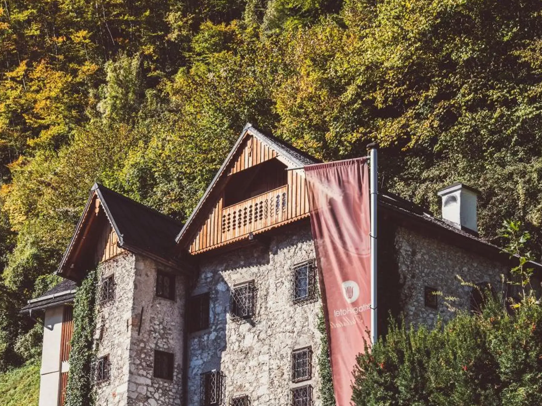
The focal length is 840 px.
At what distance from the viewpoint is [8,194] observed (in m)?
53.1

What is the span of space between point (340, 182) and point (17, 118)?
4609cm

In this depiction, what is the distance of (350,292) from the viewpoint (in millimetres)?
17756

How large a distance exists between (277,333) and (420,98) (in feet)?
45.1

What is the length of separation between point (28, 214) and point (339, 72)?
2232 centimetres

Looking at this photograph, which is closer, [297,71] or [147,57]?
[297,71]

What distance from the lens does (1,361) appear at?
143 ft

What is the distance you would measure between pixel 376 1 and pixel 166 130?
1307cm

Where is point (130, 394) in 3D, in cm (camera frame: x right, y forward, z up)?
(-440, 2619, -602)

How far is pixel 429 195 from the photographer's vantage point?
31001 mm

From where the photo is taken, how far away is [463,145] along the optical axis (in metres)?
32.2

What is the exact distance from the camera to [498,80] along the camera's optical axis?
33.2m

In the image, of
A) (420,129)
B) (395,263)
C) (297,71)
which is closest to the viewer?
(395,263)

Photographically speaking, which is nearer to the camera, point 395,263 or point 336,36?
point 395,263

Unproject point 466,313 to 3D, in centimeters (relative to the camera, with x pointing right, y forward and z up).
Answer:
(534, 2257, -303)

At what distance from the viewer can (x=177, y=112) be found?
161 feet

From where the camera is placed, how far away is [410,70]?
115ft

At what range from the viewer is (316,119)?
36546 millimetres

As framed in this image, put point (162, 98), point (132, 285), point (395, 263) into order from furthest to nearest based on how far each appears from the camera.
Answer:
1. point (162, 98)
2. point (132, 285)
3. point (395, 263)

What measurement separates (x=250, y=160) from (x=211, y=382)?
7.31 meters

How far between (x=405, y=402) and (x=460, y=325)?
1.77 m

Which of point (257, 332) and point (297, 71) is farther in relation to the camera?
point (297, 71)

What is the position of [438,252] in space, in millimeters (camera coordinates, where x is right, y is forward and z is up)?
(5012, 24819, -1483)
